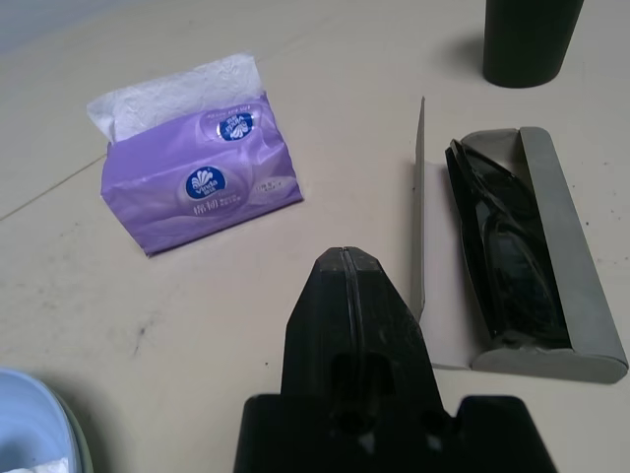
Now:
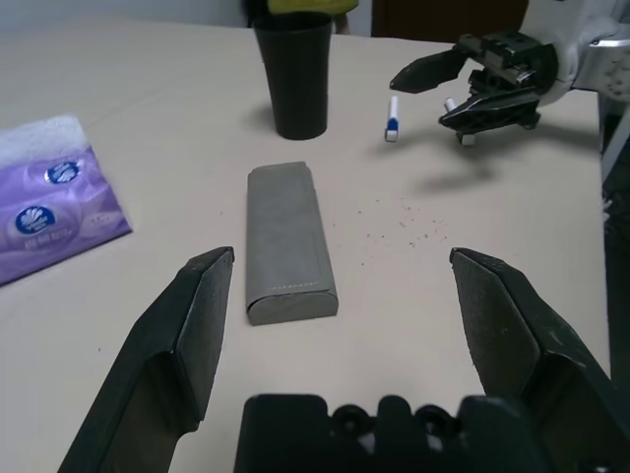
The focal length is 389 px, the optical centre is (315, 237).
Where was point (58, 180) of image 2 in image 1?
[231, 136]
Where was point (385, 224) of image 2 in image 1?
out of view
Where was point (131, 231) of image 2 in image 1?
[303, 199]
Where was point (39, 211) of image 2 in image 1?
[210, 173]
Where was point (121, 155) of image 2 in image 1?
[288, 100]
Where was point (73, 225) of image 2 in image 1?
[242, 190]
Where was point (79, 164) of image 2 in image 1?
[253, 116]
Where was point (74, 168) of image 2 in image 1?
[247, 121]
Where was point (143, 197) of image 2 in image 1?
[314, 155]
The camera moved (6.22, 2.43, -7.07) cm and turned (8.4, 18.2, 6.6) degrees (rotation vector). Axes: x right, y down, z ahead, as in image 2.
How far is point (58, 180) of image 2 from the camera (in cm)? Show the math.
Match in image 1: (231, 136)
Lens distortion: small
Without the rotation = (231, 136) rotated by (-8.4, -18.2, -6.6) degrees = (82, 205)
Parallax in y = 205 − 180 = 25 px
Pixels from centre = 205 − 237 = -32 px
Depth = (focal length × move down − pixels from centre × move ahead) ÷ parallax = (389 × 2.43 − (-32) × (-7.07)) ÷ 25 = (945.27 − 226.24) ÷ 25 = 719.03 ÷ 25 = 28.8 cm
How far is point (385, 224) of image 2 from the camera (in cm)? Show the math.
Match in image 1: out of view, so can't triangulate
Depth ≈ 32.0 cm
